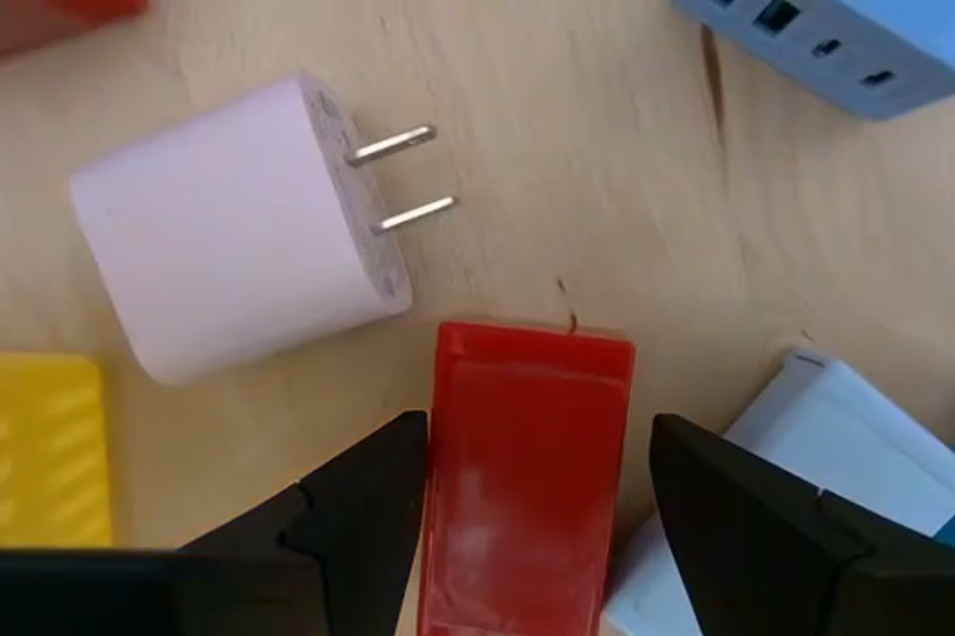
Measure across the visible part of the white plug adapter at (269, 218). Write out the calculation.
Physical span ≈ 4.1 cm
Edges: (232, 102), (309, 342)
Span in pixels = √((309 - 232)² + (342 - 102)²) = 252 px
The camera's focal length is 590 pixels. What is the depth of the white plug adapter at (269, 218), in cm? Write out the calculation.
Distance = focal length × physical span / span in pixels = 590 × 4.1 / 252 = 9.6 cm
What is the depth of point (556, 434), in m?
0.10
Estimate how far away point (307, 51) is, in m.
0.12
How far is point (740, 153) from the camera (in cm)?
11.4
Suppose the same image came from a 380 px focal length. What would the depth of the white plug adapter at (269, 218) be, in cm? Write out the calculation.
Distance = focal length × physical span / span in pixels = 380 × 4.1 / 252 = 6.2 cm
